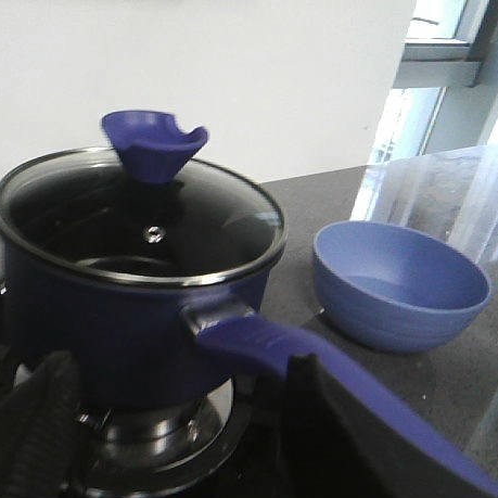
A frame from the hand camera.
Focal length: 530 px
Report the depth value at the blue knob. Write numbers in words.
twenty-seven centimetres
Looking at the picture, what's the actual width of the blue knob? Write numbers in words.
five centimetres
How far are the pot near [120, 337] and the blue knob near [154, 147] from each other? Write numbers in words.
ten centimetres
